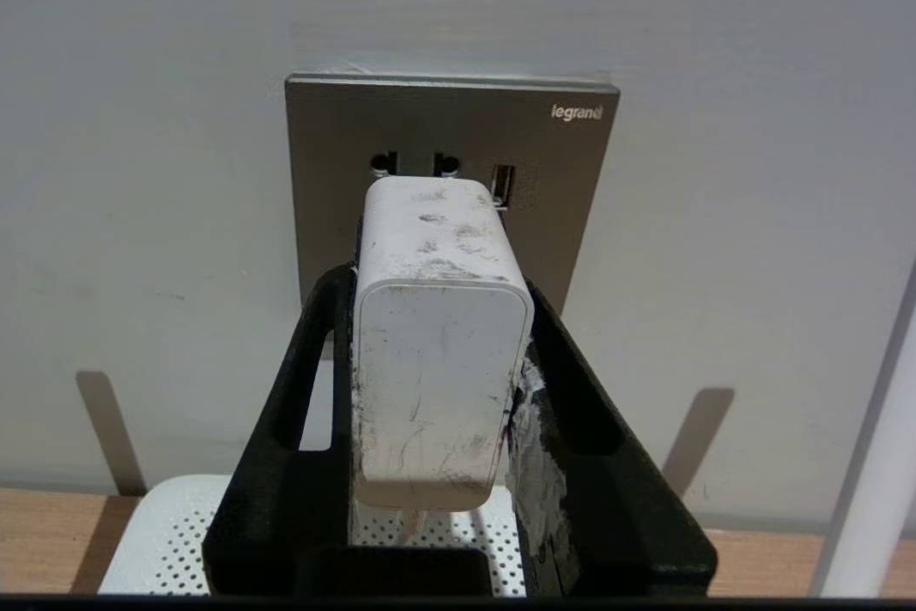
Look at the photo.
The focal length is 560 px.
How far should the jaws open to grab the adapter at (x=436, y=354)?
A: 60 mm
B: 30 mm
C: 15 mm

B: 30 mm

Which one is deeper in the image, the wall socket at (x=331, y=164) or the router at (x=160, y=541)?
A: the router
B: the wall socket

A: the router

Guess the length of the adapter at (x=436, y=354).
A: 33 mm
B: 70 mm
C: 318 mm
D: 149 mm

B: 70 mm

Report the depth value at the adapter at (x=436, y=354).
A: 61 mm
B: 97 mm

B: 97 mm

